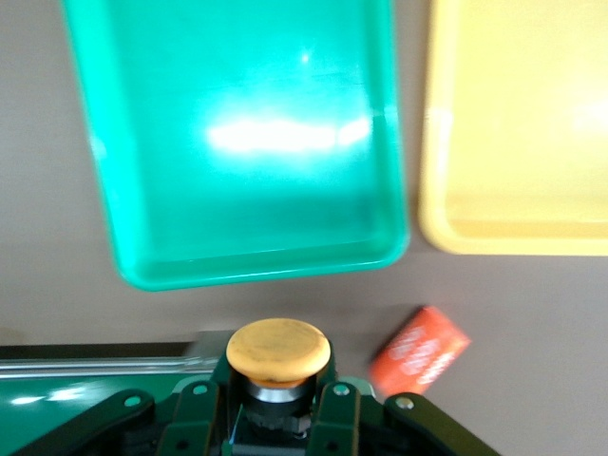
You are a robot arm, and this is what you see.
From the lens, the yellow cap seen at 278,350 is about 13 cm away.
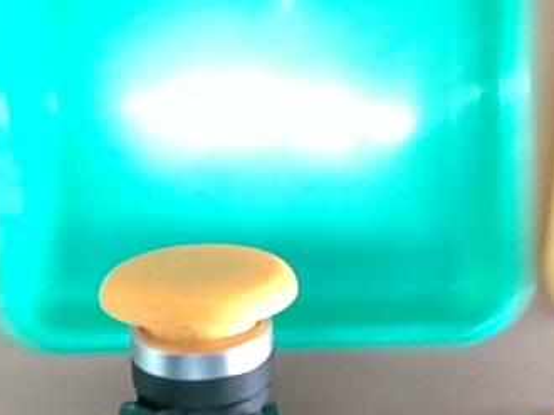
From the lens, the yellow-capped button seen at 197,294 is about 13 cm away.
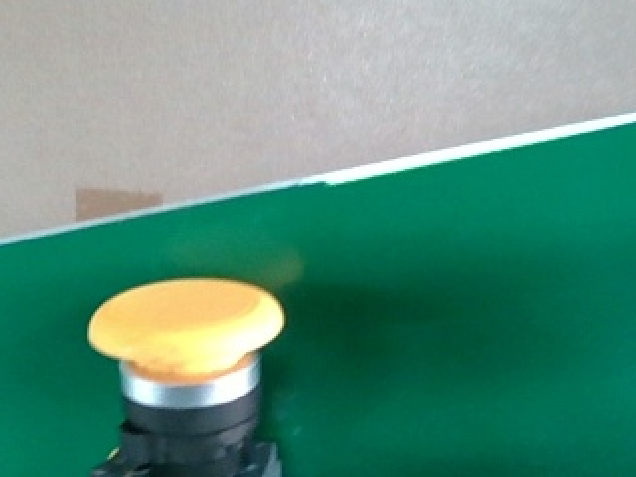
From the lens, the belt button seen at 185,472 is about 15 cm away.
